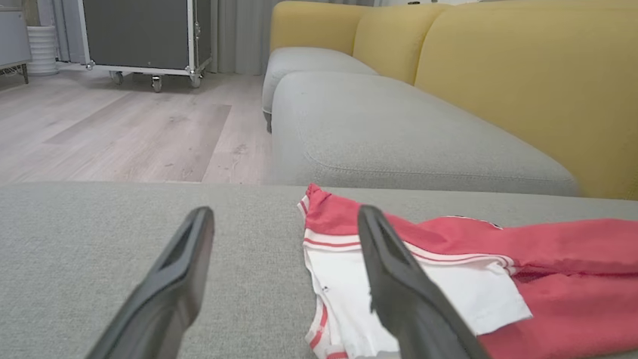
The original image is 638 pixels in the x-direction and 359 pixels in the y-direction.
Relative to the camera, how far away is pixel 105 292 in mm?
243

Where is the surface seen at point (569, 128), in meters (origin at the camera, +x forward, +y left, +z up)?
(0.823, -0.528, 0.107)

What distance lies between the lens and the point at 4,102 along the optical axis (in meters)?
1.888

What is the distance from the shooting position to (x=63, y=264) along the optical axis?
0.869 feet

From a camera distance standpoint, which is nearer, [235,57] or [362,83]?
[362,83]

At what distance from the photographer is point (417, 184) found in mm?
658

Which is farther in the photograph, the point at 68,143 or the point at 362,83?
the point at 68,143

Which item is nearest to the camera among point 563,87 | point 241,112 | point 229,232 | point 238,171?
point 229,232

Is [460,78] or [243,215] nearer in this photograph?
[243,215]

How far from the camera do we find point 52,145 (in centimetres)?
141.6

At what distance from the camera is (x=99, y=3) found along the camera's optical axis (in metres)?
2.176

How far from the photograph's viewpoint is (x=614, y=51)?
738 millimetres

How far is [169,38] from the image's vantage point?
232.0cm

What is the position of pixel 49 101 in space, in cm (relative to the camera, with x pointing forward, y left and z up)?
(198.8, 156.2, 45.6)

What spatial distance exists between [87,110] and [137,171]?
3.050 ft

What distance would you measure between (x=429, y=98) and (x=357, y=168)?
670 millimetres

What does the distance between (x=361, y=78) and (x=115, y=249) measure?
1213 mm

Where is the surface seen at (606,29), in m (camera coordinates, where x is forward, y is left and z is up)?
(0.772, -0.570, 0.297)

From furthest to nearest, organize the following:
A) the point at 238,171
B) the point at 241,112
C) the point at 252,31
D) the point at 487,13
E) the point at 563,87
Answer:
the point at 252,31, the point at 241,112, the point at 238,171, the point at 487,13, the point at 563,87

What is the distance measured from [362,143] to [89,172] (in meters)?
1.031

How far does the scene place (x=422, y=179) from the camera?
2.164 ft

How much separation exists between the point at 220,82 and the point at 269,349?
3012 mm

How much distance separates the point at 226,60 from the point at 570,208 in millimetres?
3411
